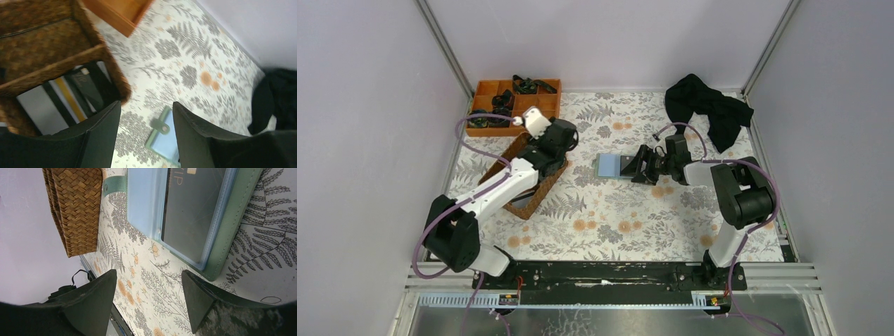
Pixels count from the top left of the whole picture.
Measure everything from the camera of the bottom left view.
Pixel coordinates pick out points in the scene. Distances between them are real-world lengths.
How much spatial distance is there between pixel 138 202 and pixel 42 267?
73.8 centimetres

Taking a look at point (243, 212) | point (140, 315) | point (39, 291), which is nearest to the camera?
point (243, 212)

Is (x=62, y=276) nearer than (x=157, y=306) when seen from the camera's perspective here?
No

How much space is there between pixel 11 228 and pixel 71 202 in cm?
50.3

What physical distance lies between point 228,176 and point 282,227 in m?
0.04

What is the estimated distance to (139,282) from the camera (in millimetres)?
267

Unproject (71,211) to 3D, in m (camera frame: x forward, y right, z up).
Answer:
(0.296, -0.154, 0.082)

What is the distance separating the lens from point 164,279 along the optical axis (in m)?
0.20

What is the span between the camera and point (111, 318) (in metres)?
0.52

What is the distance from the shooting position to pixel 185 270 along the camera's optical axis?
137mm

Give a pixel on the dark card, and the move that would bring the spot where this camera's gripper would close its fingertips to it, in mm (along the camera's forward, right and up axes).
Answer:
(192, 213), offset (-26, 36, 51)

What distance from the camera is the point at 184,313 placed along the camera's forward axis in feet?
0.60

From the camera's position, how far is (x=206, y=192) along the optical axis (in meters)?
0.11

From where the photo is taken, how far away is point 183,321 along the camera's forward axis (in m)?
0.19

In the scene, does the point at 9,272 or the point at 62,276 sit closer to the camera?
the point at 9,272

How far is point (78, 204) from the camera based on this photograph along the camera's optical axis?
0.29 metres

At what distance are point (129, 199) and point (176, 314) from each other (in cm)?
16.3

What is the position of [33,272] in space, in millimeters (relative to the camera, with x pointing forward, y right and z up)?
(702, -546, -89)
